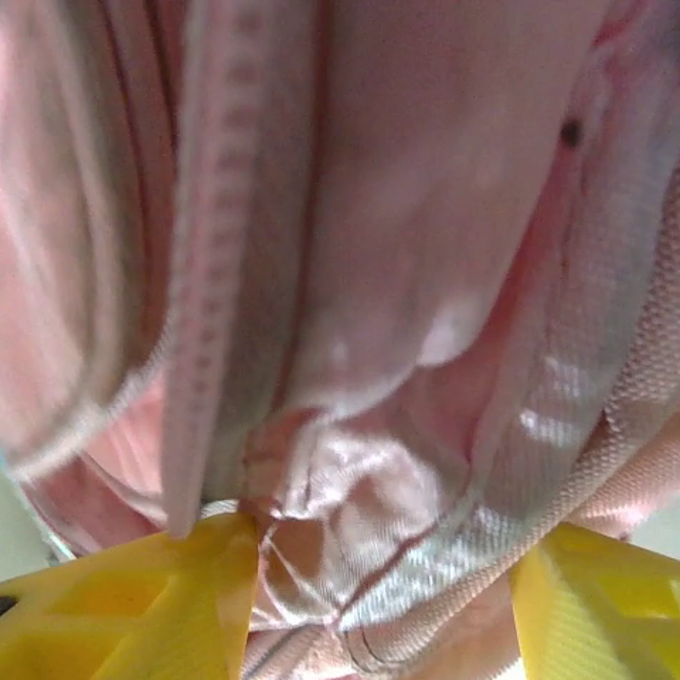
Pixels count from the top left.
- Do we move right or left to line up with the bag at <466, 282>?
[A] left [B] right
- B
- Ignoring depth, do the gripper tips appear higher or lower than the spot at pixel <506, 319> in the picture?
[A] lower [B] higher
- A
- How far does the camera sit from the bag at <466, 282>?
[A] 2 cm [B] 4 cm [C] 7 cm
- C
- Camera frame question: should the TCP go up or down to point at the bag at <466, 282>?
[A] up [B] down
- A
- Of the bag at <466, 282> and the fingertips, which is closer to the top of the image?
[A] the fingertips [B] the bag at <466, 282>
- B
